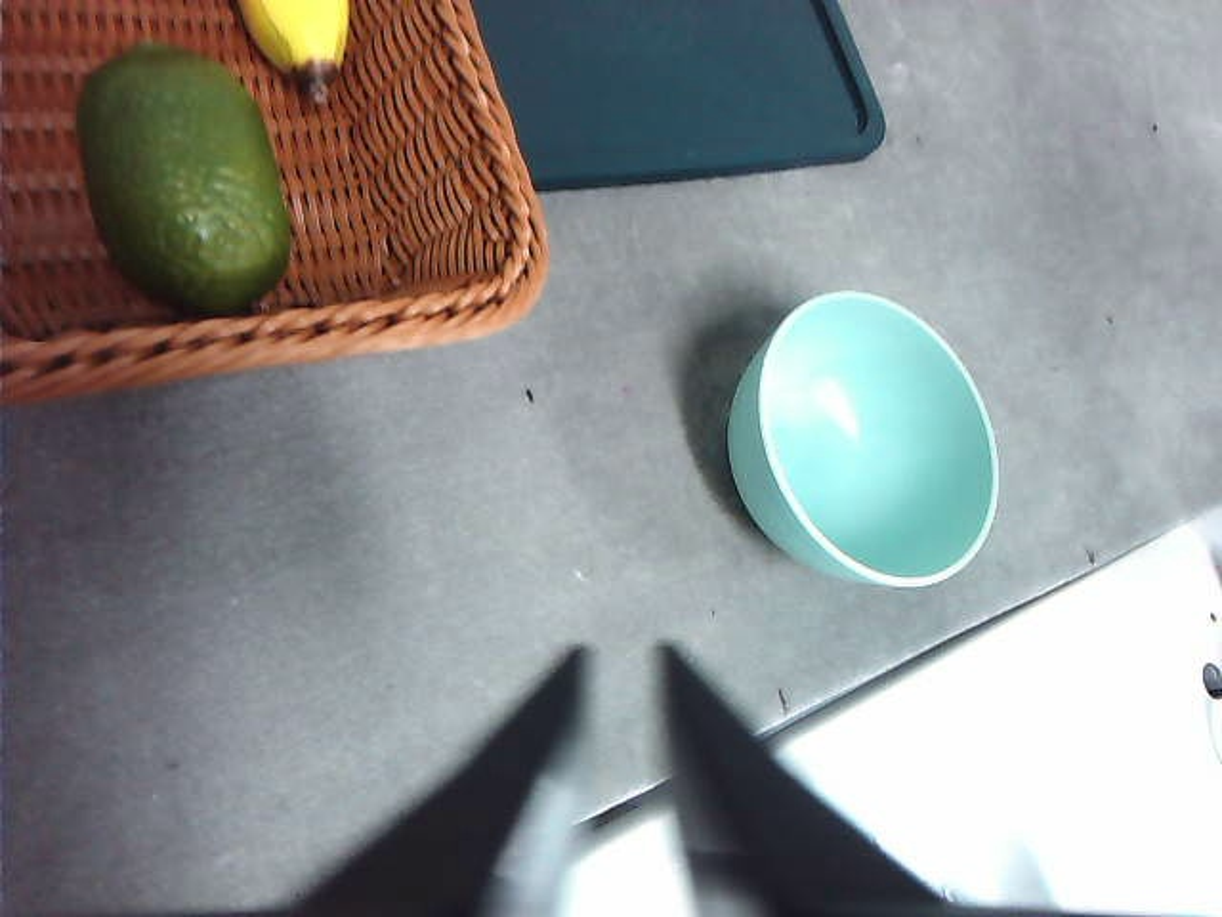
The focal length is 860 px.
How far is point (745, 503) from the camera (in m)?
0.346
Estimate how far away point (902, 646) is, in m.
0.389
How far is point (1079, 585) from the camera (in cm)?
45.4
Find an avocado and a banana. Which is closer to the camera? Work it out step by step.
Avocado: pixel (176, 148), depth ≈ 24.1 cm
Banana: pixel (298, 33), depth ≈ 28.7 cm
Compare the depths: 24.1 < 28.7
Closer to the camera: avocado
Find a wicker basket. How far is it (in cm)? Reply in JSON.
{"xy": [413, 205], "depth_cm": 30.8}
